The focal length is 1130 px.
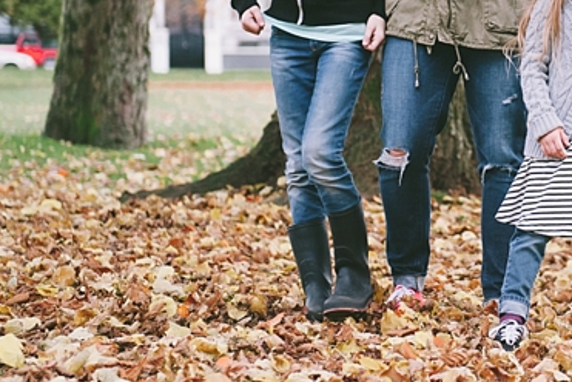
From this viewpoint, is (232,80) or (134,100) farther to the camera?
(232,80)

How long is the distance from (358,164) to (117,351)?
3408 millimetres

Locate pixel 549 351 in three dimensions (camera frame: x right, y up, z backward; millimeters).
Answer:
(874, -534, -3740)

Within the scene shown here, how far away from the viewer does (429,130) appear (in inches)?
160

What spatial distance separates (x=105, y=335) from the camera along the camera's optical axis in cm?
402

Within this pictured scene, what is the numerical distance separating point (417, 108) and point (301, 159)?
1.48 feet

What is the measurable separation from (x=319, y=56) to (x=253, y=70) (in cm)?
3972

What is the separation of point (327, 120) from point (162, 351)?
0.97m

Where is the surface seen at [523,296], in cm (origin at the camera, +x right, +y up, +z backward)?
(80, -36, -380)

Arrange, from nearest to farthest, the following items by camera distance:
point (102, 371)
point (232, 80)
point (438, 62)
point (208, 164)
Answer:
1. point (102, 371)
2. point (438, 62)
3. point (208, 164)
4. point (232, 80)

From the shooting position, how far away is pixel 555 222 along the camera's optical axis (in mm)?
3757

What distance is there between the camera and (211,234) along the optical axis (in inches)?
233

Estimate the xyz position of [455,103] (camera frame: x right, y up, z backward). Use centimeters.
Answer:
(105, 54, -692)

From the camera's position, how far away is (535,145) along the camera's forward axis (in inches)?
150

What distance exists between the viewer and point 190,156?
10681 millimetres

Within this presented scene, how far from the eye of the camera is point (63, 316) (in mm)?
4257

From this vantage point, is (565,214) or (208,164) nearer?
(565,214)

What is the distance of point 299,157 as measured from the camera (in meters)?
4.08

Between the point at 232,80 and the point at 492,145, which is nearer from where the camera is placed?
the point at 492,145

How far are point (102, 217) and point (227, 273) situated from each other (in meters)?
1.73

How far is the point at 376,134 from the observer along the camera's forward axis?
691cm

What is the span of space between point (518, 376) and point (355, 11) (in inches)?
54.0

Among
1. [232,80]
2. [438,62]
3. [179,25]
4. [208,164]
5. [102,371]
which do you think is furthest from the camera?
[179,25]
